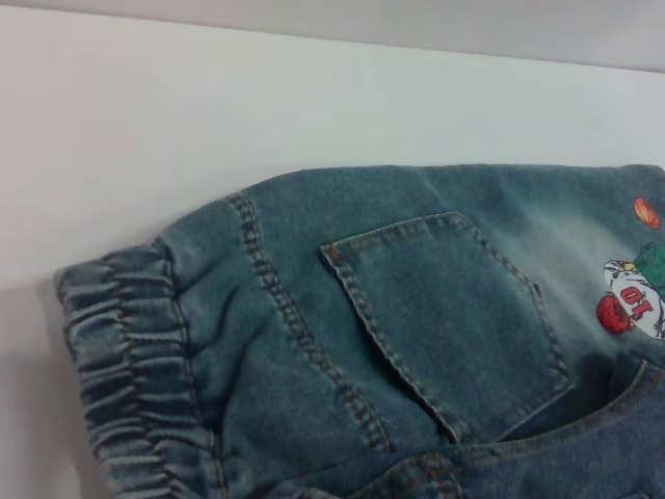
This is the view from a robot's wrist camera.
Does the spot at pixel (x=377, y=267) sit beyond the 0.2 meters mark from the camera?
yes
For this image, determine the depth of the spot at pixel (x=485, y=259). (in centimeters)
approximately 37.1 centimeters
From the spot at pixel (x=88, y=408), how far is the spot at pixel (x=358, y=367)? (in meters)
approximately 0.118 meters
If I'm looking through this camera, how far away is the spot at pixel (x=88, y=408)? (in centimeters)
approximately 22.2 centimeters
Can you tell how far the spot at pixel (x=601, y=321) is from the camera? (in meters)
approximately 0.392 meters
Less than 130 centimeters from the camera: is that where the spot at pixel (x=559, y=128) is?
yes
